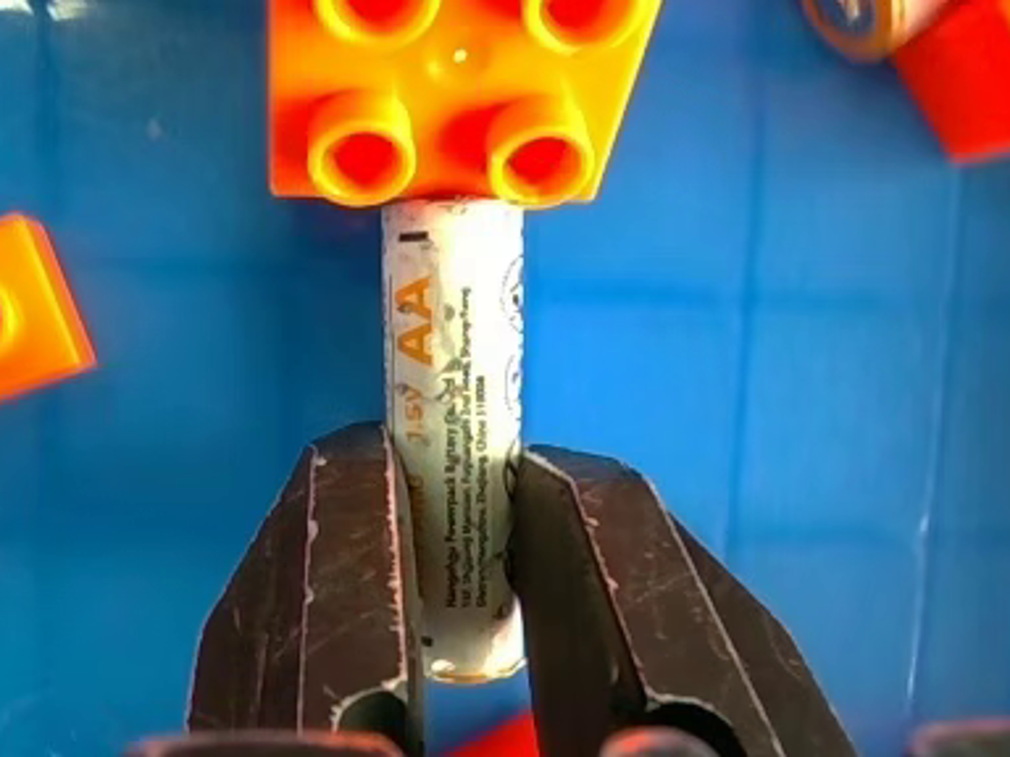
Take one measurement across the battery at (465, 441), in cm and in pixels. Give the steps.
True size ≈ 1.3 cm
Endpoints: (395, 441), (522, 441)
Size in pixels = 522 - 395 = 127 px
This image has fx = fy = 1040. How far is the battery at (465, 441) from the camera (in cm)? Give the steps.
Depth = focal length · true size / size in pixels = 1040 · 1.3 / 127 = 10.6 cm
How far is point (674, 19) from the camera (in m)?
0.115
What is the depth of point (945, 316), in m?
0.126
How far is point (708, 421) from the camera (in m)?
0.119
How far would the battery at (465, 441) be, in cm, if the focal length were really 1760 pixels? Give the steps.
Depth = focal length · true size / size in pixels = 1760 · 1.3 / 127 = 18.0 cm
